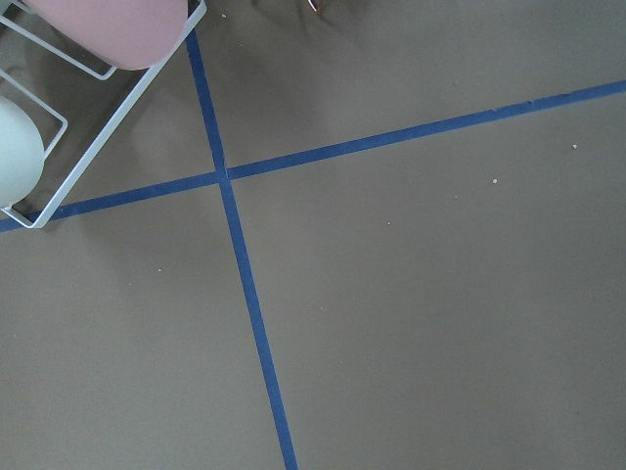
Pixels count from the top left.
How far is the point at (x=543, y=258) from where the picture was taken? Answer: The point at (x=543, y=258) sits about 388 millimetres away.
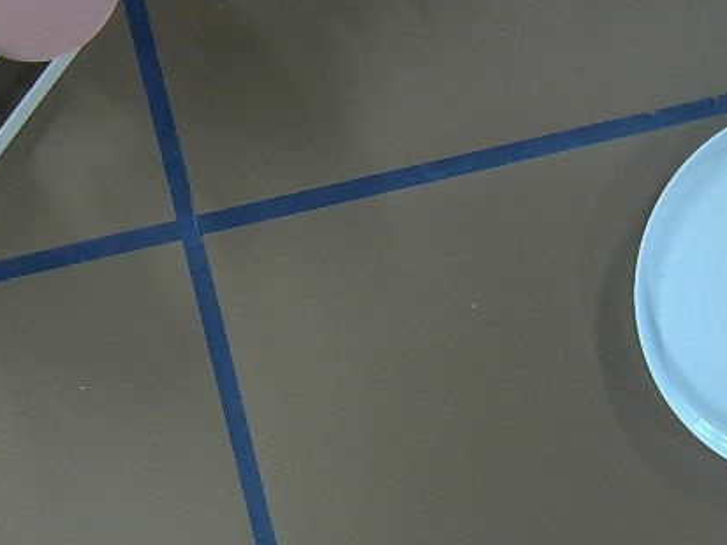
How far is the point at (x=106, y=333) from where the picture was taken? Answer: The point at (x=106, y=333) sits about 376 millimetres away.
